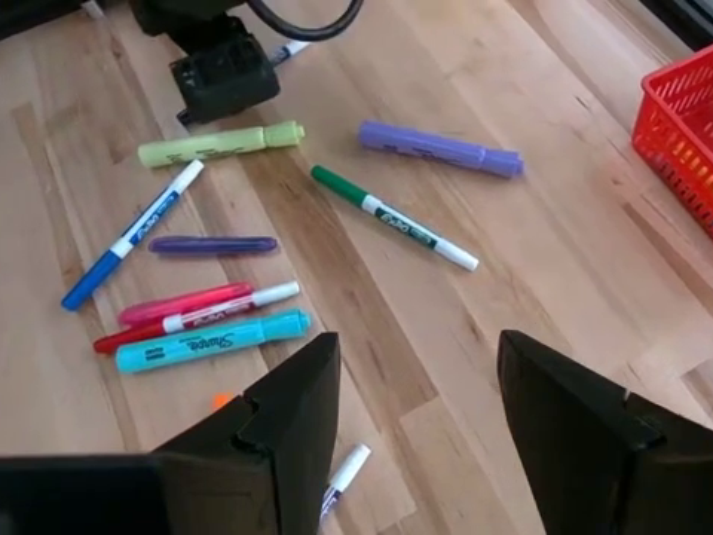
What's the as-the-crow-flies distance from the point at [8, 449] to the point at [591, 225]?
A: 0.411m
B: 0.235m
A
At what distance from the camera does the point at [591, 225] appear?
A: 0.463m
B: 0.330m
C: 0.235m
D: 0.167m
B
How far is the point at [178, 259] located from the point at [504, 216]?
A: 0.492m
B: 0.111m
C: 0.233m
C
